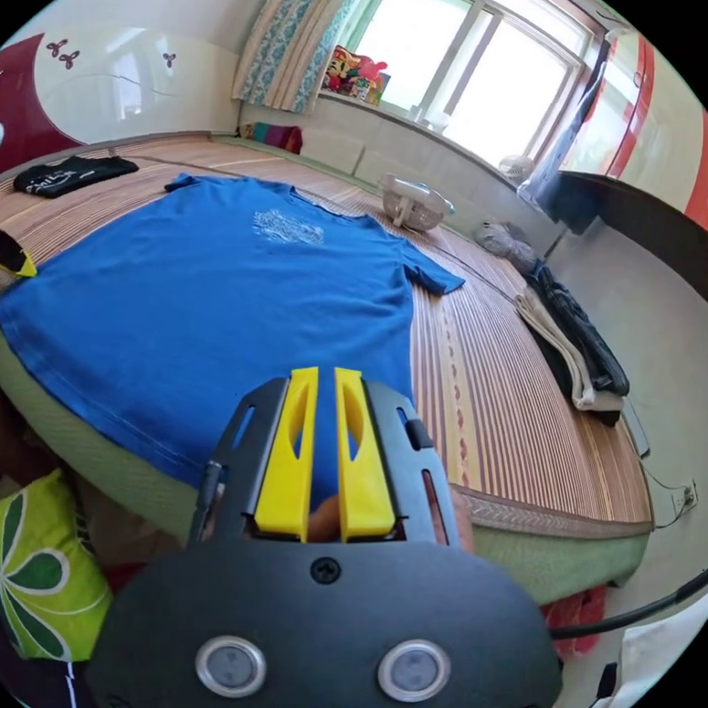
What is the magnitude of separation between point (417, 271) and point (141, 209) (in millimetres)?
702

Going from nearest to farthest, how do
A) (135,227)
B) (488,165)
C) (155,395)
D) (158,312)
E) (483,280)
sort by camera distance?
1. (155,395)
2. (158,312)
3. (135,227)
4. (483,280)
5. (488,165)

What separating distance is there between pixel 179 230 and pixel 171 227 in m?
0.03

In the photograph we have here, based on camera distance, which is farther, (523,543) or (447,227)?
(447,227)

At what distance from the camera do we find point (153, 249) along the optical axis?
14.14 inches

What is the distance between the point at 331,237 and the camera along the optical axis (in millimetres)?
645

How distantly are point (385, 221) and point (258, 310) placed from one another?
3.243 feet

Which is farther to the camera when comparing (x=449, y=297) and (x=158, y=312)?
(x=449, y=297)

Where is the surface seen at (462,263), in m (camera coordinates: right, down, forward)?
(0.504, -0.417, 1.099)

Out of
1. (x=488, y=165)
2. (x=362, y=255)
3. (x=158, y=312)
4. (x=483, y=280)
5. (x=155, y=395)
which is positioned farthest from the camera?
(x=488, y=165)

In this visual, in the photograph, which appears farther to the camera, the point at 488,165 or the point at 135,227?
the point at 488,165

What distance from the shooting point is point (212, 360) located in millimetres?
280

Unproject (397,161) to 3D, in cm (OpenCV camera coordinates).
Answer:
(42.9, -172.4, 194.1)

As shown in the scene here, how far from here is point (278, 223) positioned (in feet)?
1.94

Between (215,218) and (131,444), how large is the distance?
1.714ft

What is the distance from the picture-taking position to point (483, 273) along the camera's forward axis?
1.17 meters

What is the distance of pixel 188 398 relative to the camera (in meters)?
0.24

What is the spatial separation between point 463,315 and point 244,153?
179.9 centimetres

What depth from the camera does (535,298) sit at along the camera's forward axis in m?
0.85

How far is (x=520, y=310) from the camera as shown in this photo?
932mm

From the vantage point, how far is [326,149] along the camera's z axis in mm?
1938

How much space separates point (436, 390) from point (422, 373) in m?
0.04

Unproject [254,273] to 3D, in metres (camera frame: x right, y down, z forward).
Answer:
(-0.173, -0.145, 0.420)
